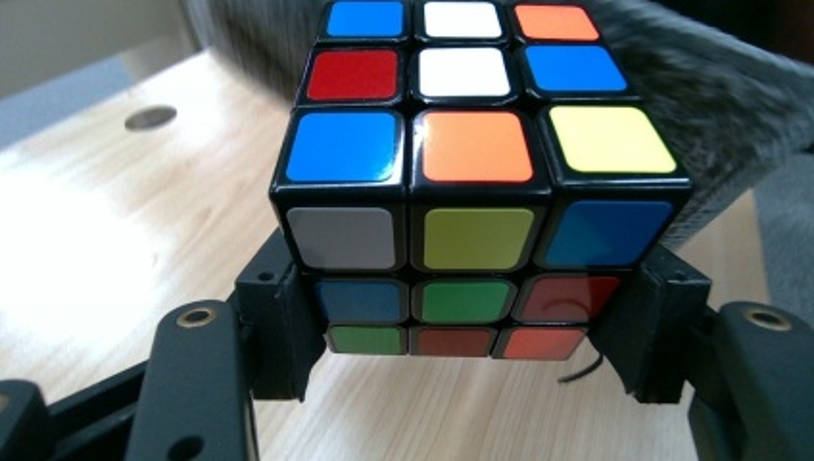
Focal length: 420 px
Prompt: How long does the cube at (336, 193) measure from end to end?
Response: Around 3 centimetres, longest side.

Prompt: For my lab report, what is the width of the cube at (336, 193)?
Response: Around 2 centimetres, I'd say.

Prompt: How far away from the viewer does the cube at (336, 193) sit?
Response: Somewhere near 6 centimetres.

